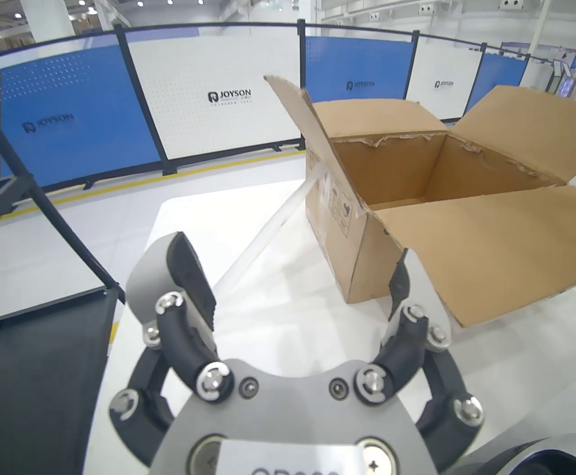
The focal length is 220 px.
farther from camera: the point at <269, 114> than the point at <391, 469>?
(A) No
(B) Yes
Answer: (B)
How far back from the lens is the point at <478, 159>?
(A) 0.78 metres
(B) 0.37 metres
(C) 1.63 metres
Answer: (B)
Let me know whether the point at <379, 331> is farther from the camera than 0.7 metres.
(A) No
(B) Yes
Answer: (A)
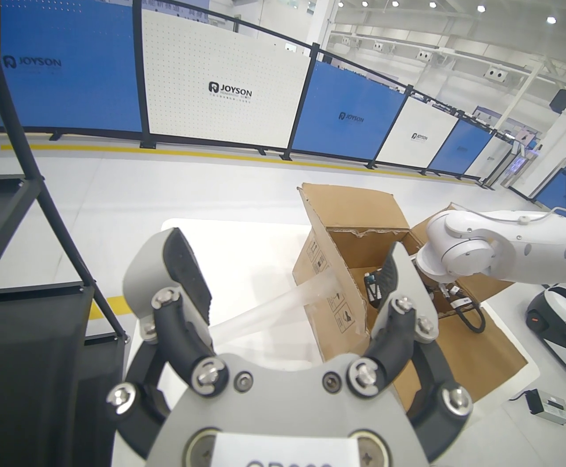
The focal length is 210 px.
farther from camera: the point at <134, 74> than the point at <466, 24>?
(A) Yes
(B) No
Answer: (B)
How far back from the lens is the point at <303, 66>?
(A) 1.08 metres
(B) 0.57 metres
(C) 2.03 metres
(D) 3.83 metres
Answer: (C)
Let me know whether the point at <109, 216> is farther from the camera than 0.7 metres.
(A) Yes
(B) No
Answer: (A)
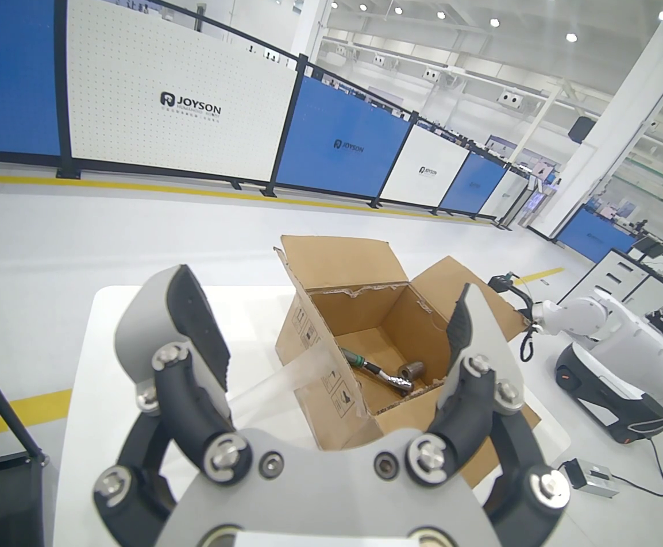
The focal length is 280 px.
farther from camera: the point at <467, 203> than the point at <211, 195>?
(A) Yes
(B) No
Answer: (A)
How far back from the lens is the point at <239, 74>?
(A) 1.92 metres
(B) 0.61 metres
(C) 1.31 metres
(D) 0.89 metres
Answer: (A)
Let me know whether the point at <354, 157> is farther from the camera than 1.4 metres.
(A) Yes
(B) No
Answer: (A)
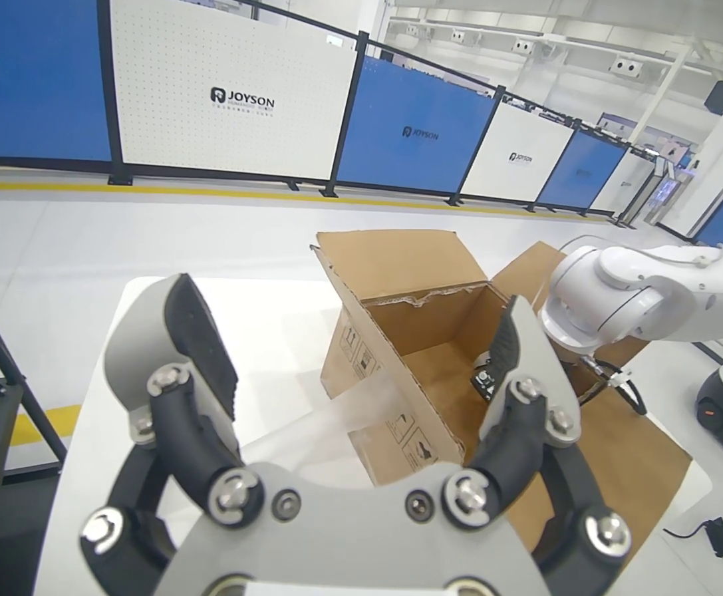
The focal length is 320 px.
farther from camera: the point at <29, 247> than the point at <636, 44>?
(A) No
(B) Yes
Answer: (A)
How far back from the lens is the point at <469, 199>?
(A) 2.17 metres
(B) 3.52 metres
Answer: (B)
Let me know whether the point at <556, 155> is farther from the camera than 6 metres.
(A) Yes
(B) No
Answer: (B)
